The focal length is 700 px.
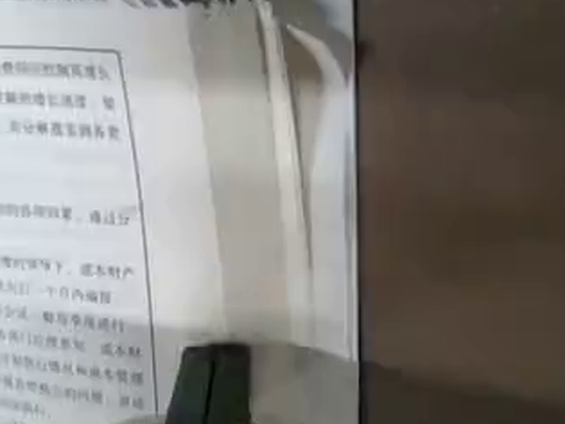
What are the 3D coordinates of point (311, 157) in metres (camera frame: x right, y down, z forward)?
(0.006, -0.011, 0.137)

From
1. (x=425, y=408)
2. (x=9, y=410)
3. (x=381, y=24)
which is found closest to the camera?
(x=381, y=24)

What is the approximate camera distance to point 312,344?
0.152 m

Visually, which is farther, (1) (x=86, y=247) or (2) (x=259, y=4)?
(1) (x=86, y=247)

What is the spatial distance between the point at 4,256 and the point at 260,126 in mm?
78

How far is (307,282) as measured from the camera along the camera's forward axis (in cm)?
14.7

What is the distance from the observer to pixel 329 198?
5.47 inches

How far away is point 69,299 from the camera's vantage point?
167 mm

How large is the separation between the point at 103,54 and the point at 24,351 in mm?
84

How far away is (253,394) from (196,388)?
0.026 meters

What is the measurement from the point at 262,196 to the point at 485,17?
0.183 feet

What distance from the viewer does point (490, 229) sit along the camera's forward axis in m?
0.125

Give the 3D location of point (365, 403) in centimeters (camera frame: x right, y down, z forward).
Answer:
(1.8, 4.1, 15.5)

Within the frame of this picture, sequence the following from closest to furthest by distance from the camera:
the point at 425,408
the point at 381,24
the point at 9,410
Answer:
the point at 381,24
the point at 425,408
the point at 9,410

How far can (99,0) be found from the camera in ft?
0.448

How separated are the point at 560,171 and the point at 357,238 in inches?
1.65

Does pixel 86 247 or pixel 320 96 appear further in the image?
pixel 86 247

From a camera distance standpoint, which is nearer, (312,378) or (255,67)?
(255,67)

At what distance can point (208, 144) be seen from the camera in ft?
0.461

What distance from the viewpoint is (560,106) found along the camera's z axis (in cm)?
11.1

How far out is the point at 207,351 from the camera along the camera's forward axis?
15.0 centimetres

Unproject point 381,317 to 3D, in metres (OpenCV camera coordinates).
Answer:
(0.020, 0.021, 0.145)

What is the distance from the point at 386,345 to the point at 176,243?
0.160ft
